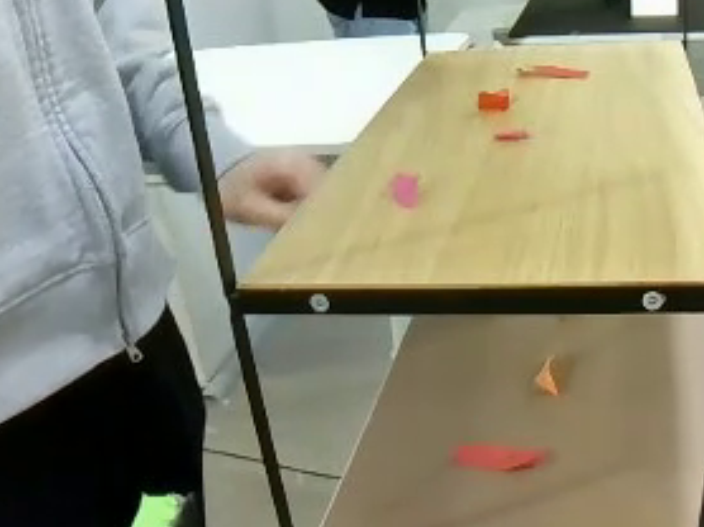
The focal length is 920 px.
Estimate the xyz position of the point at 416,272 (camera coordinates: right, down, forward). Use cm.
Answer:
(2.5, 0.3, 34.9)

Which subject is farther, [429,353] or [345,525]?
[429,353]

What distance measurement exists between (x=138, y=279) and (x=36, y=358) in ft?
0.38

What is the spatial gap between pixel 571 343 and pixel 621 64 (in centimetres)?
18.9

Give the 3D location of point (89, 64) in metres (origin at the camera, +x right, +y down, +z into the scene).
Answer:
(-0.185, -0.139, 0.618)

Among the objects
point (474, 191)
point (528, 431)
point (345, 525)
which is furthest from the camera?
point (528, 431)

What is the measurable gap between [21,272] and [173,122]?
0.651ft

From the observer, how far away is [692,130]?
454mm

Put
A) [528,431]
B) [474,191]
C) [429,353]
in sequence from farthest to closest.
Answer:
1. [429,353]
2. [528,431]
3. [474,191]

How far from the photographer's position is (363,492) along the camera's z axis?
1.580ft

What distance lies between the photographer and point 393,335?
2130 mm

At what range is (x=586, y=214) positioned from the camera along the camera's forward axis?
0.38 metres

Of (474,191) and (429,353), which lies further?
(429,353)

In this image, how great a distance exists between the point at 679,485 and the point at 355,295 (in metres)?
0.22

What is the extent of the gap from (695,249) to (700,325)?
0.904 feet

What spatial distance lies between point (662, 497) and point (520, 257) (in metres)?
0.18

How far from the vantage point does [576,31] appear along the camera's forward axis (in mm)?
1833

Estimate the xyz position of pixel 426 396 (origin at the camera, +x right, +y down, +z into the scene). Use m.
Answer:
(0.046, 0.082, 0.561)

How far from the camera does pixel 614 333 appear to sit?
1.950 ft

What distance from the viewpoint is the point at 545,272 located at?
0.34m

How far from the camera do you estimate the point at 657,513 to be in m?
0.43

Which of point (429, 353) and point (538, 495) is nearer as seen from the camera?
point (538, 495)

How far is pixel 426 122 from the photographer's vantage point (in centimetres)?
51.9
